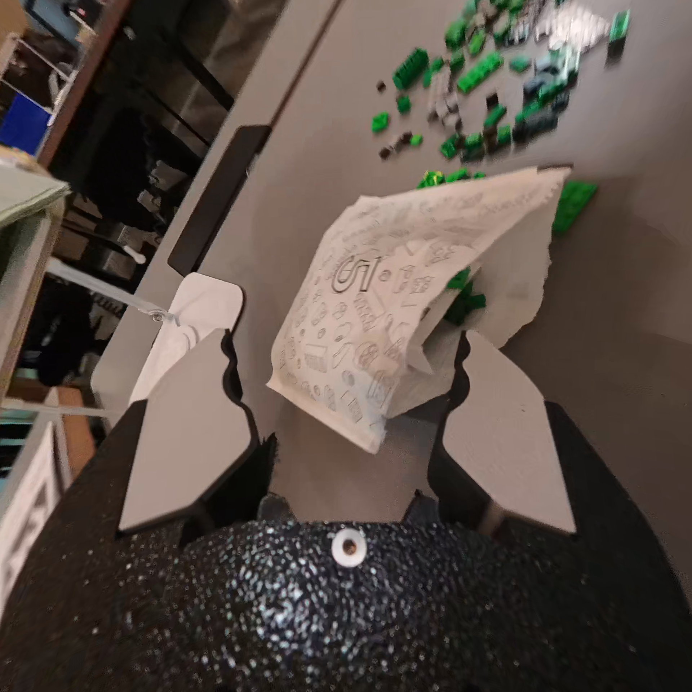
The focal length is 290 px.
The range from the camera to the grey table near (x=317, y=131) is 14 in.
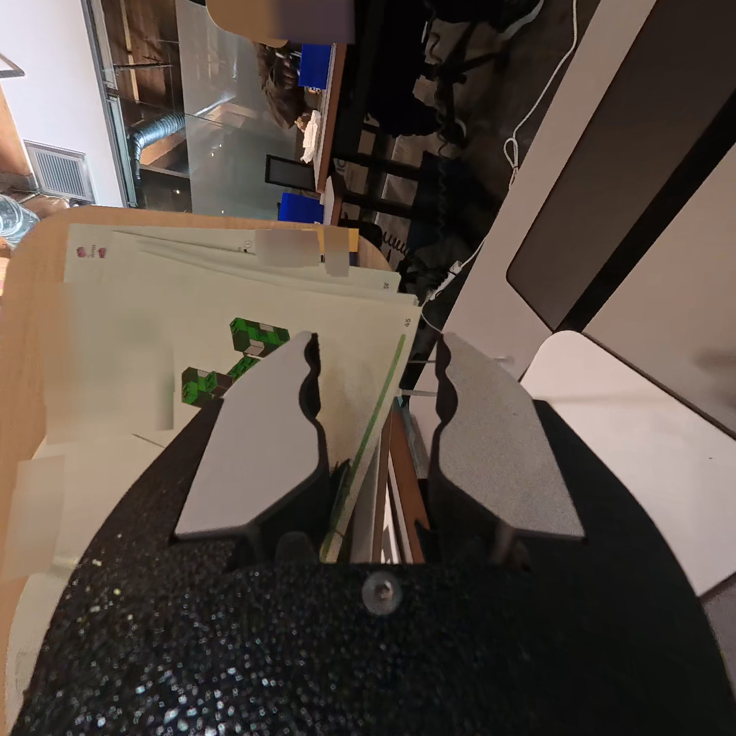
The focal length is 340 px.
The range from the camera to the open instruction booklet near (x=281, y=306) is 7 in.
